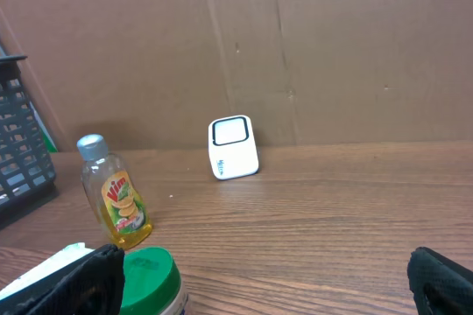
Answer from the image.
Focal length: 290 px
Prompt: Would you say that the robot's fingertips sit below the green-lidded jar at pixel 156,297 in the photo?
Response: no

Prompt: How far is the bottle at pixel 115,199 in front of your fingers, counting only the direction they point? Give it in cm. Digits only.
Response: 24.8

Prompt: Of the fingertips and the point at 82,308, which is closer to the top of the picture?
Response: the fingertips

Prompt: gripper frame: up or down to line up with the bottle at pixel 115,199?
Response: down

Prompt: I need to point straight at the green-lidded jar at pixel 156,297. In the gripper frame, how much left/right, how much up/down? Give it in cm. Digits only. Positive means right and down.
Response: [-9.4, 12.5]

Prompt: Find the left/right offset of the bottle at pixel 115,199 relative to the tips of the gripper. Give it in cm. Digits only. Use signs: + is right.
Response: -21.5

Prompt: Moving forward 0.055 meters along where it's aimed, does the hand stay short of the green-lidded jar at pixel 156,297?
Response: yes

